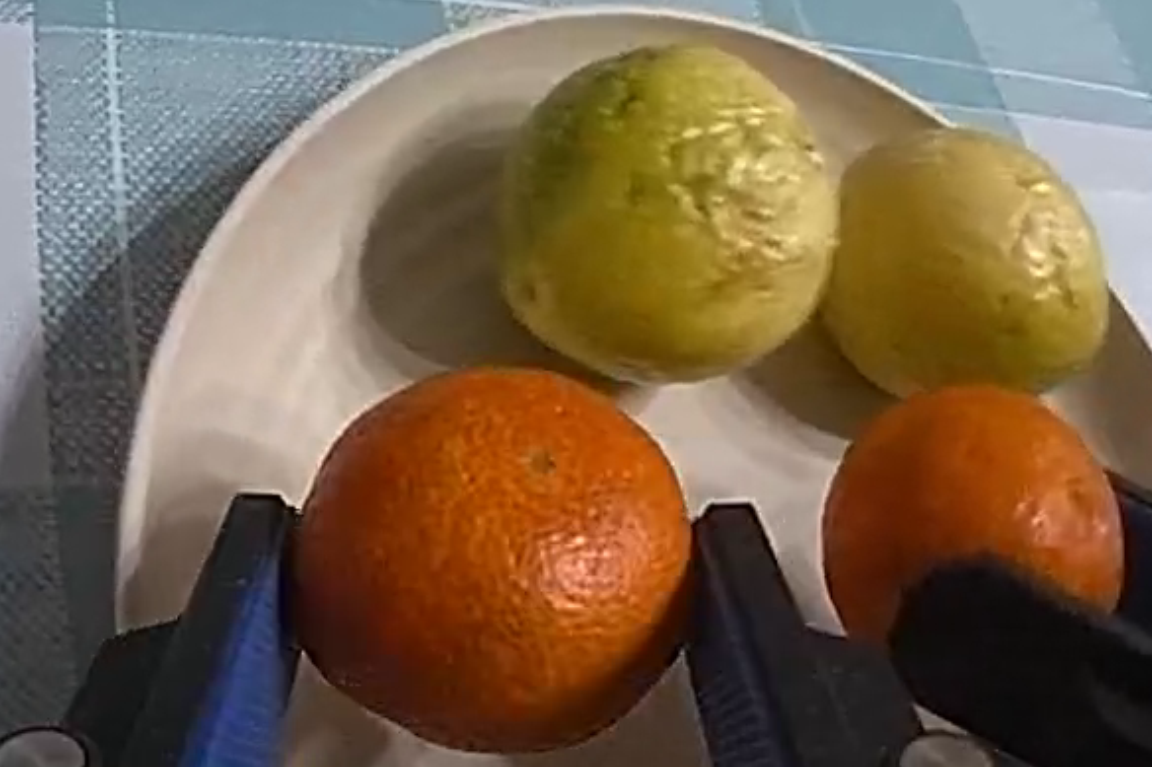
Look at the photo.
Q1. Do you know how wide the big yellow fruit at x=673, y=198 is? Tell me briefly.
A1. 4.6 centimeters or so.

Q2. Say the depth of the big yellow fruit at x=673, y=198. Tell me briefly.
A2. Approximately 15.0 centimeters.

